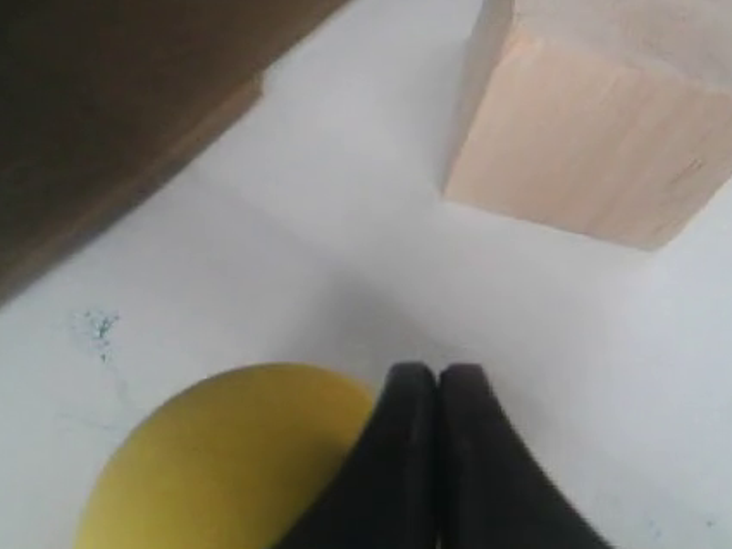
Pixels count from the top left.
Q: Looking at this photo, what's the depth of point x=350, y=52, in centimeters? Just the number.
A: 24
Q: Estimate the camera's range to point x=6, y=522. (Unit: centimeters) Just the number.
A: 17
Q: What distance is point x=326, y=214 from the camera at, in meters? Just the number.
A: 0.21
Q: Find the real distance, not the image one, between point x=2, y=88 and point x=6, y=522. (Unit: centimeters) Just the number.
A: 10
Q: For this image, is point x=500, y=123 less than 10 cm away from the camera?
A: no
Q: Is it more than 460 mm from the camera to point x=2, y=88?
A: no
